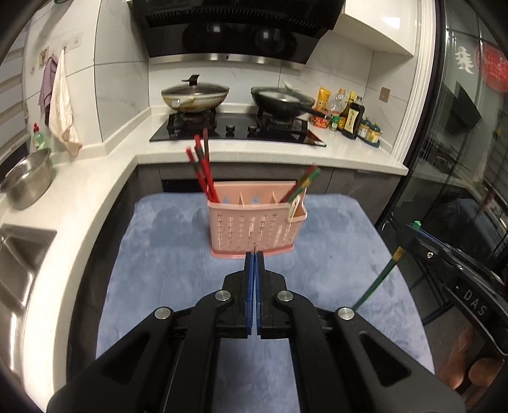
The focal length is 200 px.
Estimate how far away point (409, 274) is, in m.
0.872
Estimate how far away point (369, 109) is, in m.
1.092
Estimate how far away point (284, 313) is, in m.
0.074
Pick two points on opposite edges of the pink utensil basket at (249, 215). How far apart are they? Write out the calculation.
Real span ≈ 18.0 cm
Opposite edges: (210, 220), (306, 217)
Span in pixels = √((306 - 210)² + (220 - 217)²) = 96 px
